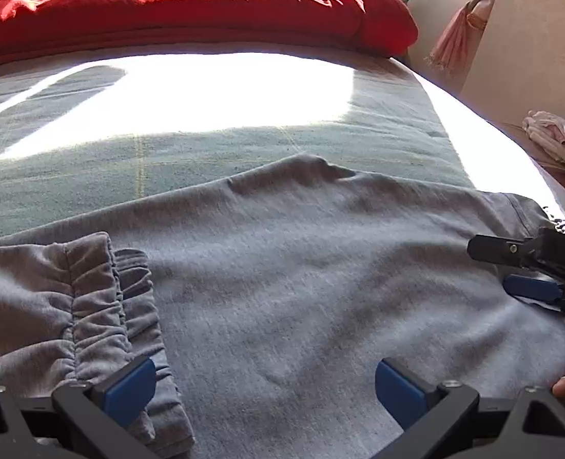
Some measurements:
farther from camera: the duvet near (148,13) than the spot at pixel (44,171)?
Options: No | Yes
Yes

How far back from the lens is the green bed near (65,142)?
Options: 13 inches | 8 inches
13 inches

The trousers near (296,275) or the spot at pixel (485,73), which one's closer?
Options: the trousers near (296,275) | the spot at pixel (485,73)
the trousers near (296,275)

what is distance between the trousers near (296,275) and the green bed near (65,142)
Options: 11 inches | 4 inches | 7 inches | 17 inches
11 inches

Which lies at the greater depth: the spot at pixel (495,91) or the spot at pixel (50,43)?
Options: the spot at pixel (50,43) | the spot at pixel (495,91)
the spot at pixel (495,91)

